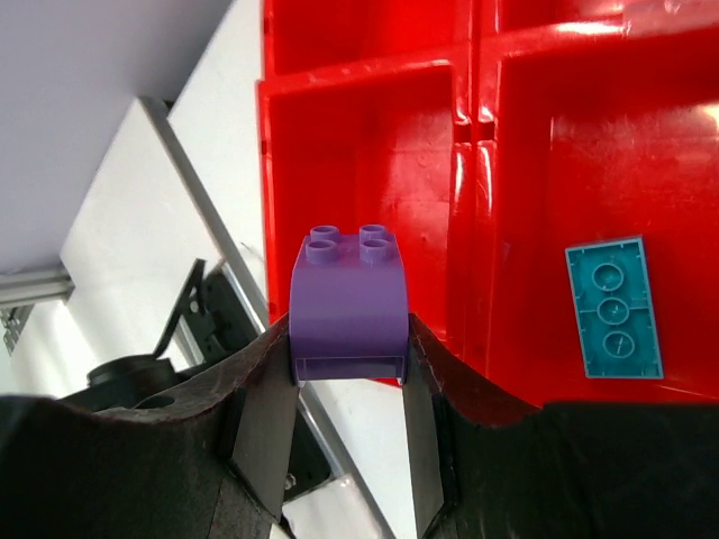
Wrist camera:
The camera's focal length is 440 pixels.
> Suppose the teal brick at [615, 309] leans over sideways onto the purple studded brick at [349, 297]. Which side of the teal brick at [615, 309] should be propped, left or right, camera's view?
Left
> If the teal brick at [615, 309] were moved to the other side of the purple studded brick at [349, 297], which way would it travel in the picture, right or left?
Left
